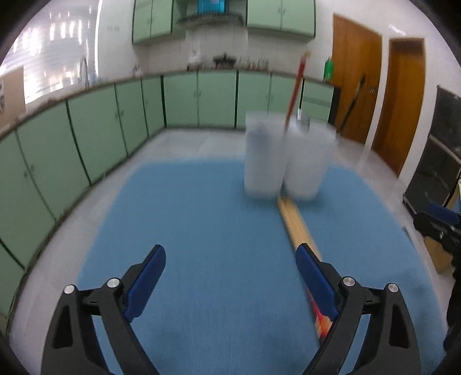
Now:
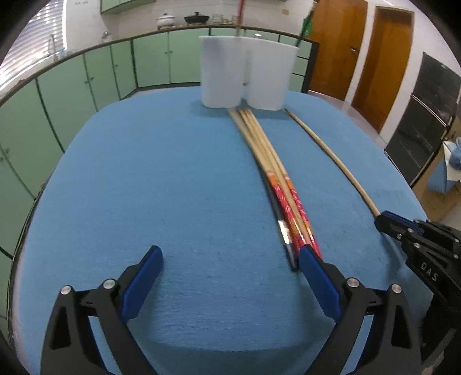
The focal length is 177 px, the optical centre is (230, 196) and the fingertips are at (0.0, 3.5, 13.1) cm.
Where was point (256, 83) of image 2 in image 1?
[297, 173]
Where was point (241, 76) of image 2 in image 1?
[283, 166]
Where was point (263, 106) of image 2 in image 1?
[301, 192]
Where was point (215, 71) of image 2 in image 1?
[260, 160]
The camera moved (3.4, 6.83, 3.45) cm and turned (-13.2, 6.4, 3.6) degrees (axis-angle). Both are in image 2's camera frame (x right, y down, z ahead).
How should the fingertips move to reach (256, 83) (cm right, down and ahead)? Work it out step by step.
Match in image 1: (297, 173)
Lens distortion: too large to triangulate
Depth ≈ 23.4 cm
Right of the camera ≈ 4.1 cm
Down from the camera ≈ -17.5 cm
From the fingertips = (right, down, depth) - fingertips = (4.1, -17.5, 23.4) - (0.0, 3.5, 13.1) = (4.1, -21.0, 10.3) cm
If I closed now, would that point be between the fingertips? no
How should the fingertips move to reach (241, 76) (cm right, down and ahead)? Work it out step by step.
Match in image 1: (283, 166)
Lens distortion: too large to triangulate
Depth ≈ 22.5 cm
Right of the camera ≈ 1.6 cm
Down from the camera ≈ -18.2 cm
From the fingertips = (right, down, depth) - fingertips = (1.6, -18.2, 22.5) - (0.0, 3.5, 13.1) = (1.6, -21.7, 9.4) cm
If I closed now, would that point be between the fingertips? no
